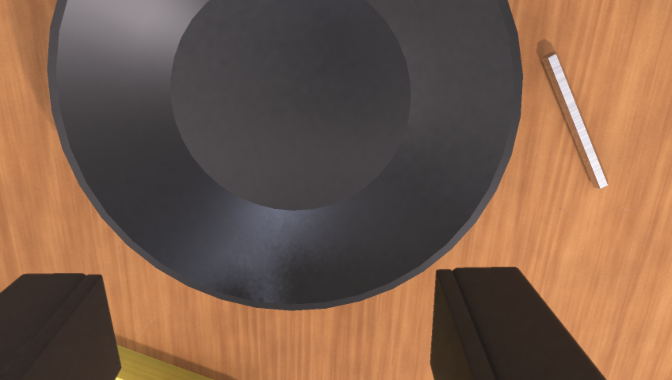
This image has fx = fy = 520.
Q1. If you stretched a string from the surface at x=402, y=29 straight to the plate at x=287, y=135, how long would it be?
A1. 5.9 cm.

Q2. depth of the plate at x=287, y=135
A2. 20.5 cm.

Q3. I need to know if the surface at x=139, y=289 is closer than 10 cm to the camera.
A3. No.

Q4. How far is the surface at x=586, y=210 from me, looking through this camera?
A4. 22.0 cm.

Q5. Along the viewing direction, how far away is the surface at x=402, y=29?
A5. 18.8 cm.

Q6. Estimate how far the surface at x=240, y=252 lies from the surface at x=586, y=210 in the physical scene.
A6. 14.5 cm.

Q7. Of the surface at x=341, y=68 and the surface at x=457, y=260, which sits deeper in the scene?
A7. The surface at x=457, y=260.

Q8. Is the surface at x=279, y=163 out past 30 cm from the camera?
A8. No.

